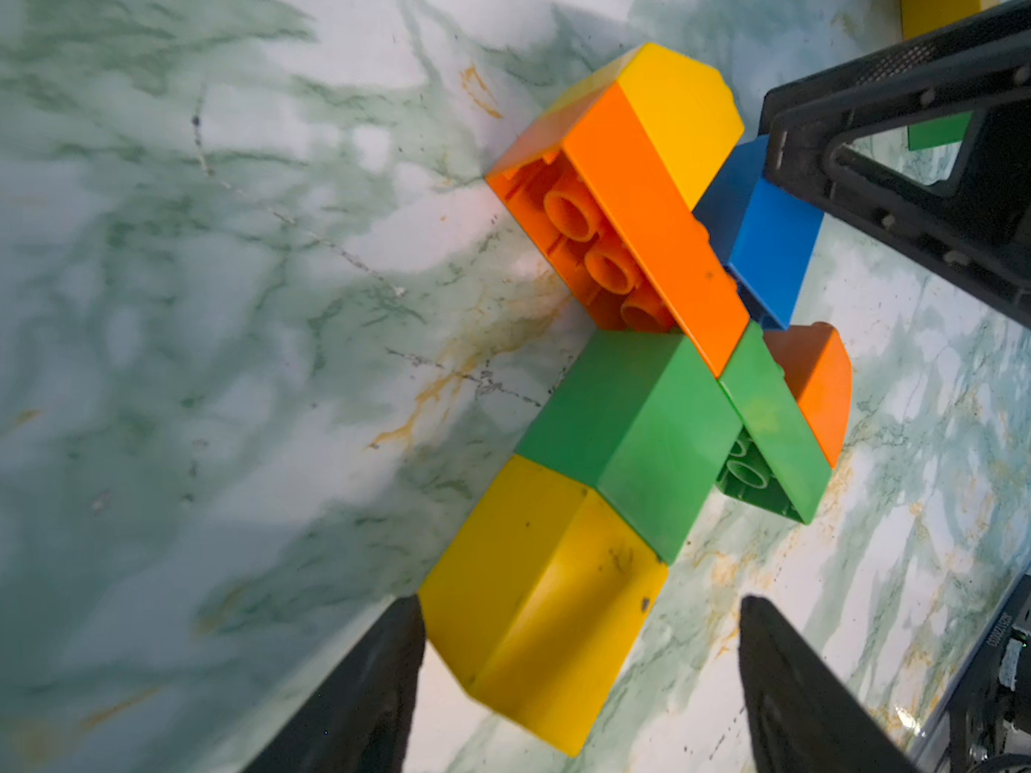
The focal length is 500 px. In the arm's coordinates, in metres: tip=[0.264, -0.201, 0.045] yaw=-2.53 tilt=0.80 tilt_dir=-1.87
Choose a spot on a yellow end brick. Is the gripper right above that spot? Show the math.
Yellow end brick: pixel (545, 602)
Spot straight below the gripper: (565, 622)
Error right in the picture ≈ -0.005 m
Error up in the picture ≈ 0.005 m
Picture right, in the arm's axes = (cos(yaw), sin(yaw)) = (cos(-2.53), sin(-2.53)) = (-0.819, -0.574)
Picture up, in the arm's axes = (-sin(yaw), cos(yaw)) = (0.574, -0.819)
Move = error right × picture right + error up × picture up = -0.005 × (-0.819, -0.574) + 0.005 × (0.574, -0.819) = (0.007, -0.001) m
Target = tip + move = (0.264, -0.201) + (0.007, -0.001) = (0.271, -0.202) m
Length of the move = √(0.007² + (-0.001)²) = 0.007 m
Lined up (within 0.02 m)? 0.007 < 0.02, so yes
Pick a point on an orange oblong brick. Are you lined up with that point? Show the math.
Orange oblong brick: pixel (651, 231)
Spot straight below the gripper: (565, 622)
Error right in the picture ≈ 0.021 m
Error up in the picture ≈ 0.072 m
Picture right, in the arm's axes = (cos(yaw), sin(yaw)) = (cos(-2.53), sin(-2.53)) = (-0.819, -0.574)
Picture up, in the arm's axes = (-sin(yaw), cos(yaw)) = (0.574, -0.819)
Move = error right × picture right + error up × picture up = 0.021 × (-0.819, -0.574) + 0.072 × (0.574, -0.819) = (0.024, -0.071) m
Target = tip + move = (0.264, -0.201) + (0.024, -0.071) = (0.288, -0.272) m
Length of the move = √(0.024² + (-0.071)²) = 0.075 m
Lined up (within 0.02 m)? 0.075 ≥ 0.02, so no
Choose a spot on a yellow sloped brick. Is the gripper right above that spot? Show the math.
Yellow sloped brick: pixel (678, 117)
Spot straight below the gripper: (565, 622)
Error right in the picture ≈ 0.030 m
Error up in the picture ≈ 0.096 m
Picture right, in the arm's axes = (cos(yaw), sin(yaw)) = (cos(-2.53), sin(-2.53)) = (-0.819, -0.574)
Picture up, in the arm's axes = (-sin(yaw), cos(yaw)) = (0.574, -0.819)
Move = error right × picture right + error up × picture up = 0.030 × (-0.819, -0.574) + 0.096 × (0.574, -0.819) = (0.031, -0.096) m
Target = tip + move = (0.264, -0.201) + (0.031, -0.096) = (0.295, -0.297) m
Length of the move = √(0.031² + (-0.096)²) = 0.101 m
Lined up (within 0.02 m)? 0.101 ≥ 0.02, so no
